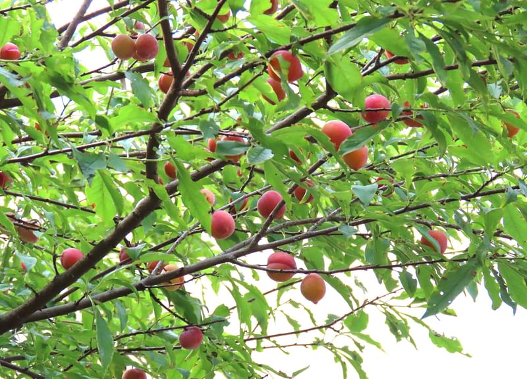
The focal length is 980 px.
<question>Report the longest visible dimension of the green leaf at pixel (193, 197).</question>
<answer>9.4 cm.</answer>
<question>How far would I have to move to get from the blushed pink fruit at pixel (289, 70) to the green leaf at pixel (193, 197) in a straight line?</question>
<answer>19.0 cm.</answer>
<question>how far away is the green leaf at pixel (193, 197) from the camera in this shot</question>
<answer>113.9 cm.</answer>
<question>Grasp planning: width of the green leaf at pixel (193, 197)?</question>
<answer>2.6 cm.</answer>
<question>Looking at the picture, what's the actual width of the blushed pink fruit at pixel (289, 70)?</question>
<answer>3.9 cm.</answer>
